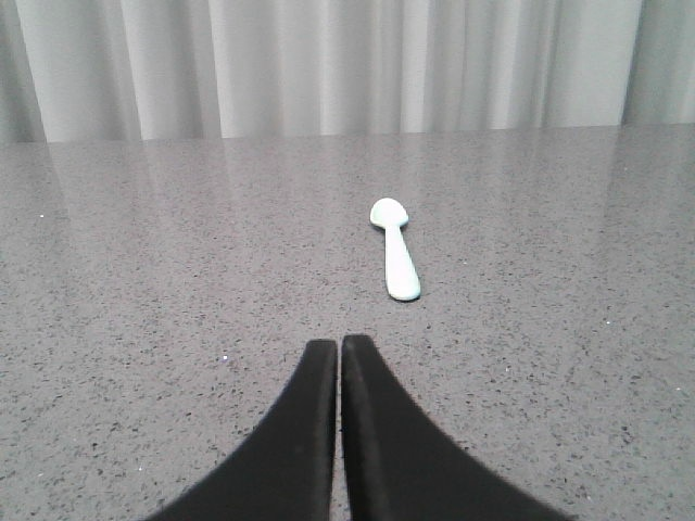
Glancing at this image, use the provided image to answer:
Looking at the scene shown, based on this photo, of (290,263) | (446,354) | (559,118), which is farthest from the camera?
(559,118)

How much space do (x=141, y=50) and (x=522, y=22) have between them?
517 mm

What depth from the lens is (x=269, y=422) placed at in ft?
0.276

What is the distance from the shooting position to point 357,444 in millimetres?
90

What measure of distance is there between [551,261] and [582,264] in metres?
0.021

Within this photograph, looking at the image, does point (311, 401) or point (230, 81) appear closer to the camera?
point (311, 401)

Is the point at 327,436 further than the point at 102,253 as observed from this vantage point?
No

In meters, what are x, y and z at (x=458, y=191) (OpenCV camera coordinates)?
(0.127, -0.049, 0.553)

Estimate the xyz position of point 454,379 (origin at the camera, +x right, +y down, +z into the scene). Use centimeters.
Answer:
(6.3, 7.3, 28.7)

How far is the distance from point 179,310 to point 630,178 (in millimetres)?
475

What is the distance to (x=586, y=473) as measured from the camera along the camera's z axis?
0.755 ft

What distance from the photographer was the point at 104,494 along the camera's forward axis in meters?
0.229

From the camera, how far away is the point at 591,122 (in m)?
0.794

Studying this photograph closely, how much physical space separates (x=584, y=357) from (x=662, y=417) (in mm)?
49

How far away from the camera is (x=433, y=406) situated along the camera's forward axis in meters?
0.269

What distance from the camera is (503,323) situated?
13.09 inches

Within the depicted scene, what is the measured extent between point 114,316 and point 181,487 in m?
0.158

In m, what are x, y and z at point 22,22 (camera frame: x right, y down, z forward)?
(-0.411, -0.288, 0.724)

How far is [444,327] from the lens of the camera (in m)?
0.331

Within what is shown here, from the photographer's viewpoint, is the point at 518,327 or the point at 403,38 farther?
the point at 403,38

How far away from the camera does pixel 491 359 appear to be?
11.83 inches

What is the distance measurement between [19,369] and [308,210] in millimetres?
279

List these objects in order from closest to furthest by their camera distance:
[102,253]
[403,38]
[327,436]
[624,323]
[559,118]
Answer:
[327,436] → [624,323] → [102,253] → [403,38] → [559,118]
